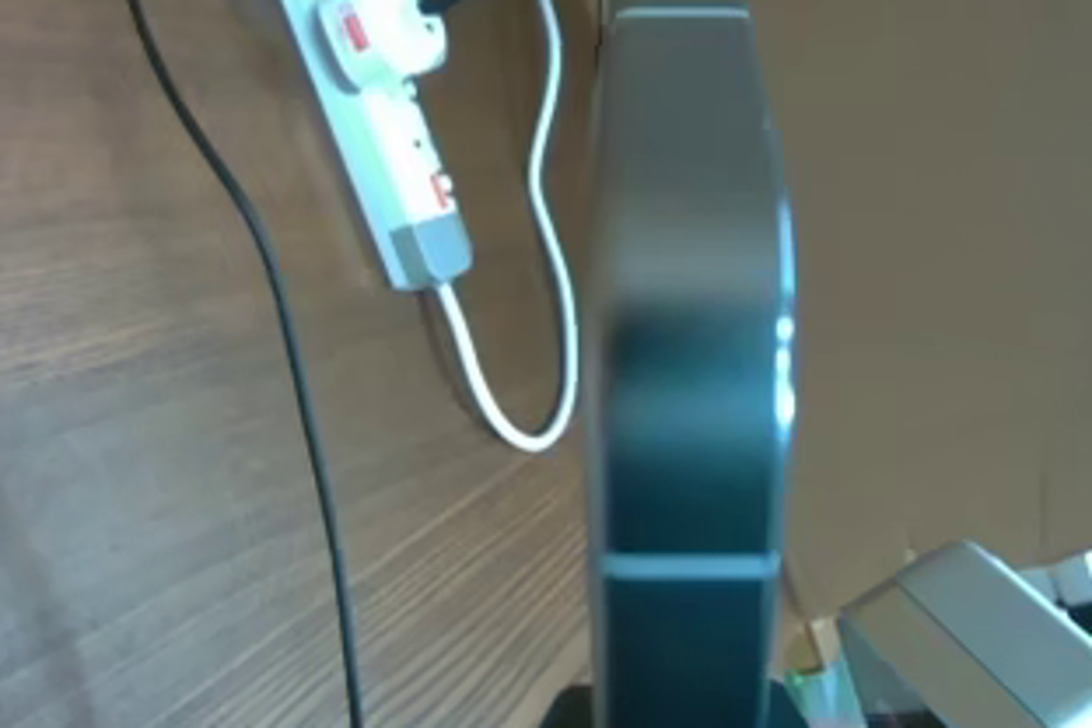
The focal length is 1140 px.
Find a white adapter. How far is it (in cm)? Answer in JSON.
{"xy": [372, 43], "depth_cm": 53.4}
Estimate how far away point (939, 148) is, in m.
0.905
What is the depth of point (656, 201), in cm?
5.6
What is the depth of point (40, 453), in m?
0.367
